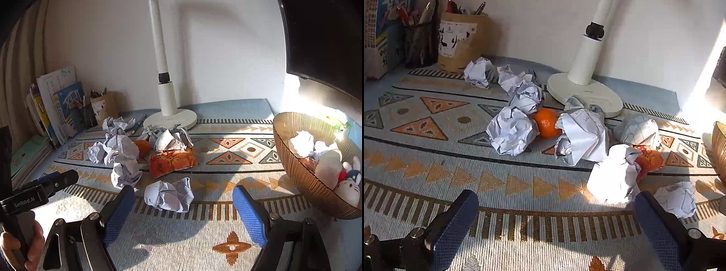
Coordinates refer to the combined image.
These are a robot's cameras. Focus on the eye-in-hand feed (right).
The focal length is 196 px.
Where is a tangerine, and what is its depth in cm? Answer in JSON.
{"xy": [546, 123], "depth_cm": 23.3}
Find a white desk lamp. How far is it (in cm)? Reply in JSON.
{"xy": [584, 88], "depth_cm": 38.0}
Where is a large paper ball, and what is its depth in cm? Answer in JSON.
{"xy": [615, 175], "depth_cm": 17.8}
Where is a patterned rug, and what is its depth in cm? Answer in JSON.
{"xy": [398, 179], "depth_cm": 14.3}
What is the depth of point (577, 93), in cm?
35.2
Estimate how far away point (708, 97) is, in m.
0.525
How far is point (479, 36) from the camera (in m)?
0.316
